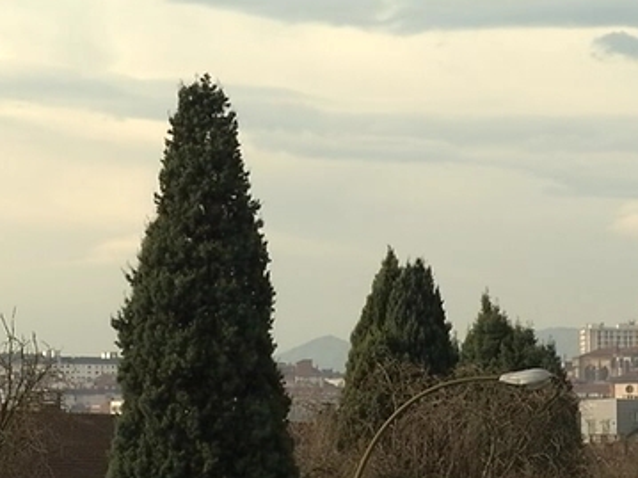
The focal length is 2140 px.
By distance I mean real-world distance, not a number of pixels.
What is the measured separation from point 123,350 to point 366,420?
17540 mm

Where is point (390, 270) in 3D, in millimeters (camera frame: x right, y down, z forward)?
(1987, 896, 59993)

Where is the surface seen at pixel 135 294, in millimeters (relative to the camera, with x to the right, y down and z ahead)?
(-3117, 938, 36365)

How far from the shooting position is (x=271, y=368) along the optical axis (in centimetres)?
3559

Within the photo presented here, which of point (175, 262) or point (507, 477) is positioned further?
point (507, 477)

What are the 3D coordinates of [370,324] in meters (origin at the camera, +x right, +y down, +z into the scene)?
(1.41, 2.34, 58.82)

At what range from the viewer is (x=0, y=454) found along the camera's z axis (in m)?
40.3

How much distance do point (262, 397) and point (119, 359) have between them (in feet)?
8.70

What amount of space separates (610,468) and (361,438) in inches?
488

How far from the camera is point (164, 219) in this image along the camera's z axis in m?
36.4

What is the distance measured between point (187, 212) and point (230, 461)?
14.1ft

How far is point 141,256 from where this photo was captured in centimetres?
3647

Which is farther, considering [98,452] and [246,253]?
[98,452]

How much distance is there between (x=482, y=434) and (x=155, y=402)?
14.6 meters

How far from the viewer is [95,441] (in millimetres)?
58667

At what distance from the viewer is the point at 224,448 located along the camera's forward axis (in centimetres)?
3498

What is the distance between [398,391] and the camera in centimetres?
5241

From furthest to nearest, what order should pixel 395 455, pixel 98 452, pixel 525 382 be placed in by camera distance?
pixel 98 452
pixel 395 455
pixel 525 382

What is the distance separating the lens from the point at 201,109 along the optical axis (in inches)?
1459

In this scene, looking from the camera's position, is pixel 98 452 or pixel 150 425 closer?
pixel 150 425

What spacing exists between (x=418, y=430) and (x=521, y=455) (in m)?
4.48

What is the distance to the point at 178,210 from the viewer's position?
36.3 m

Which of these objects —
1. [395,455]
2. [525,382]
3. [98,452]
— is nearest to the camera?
[525,382]
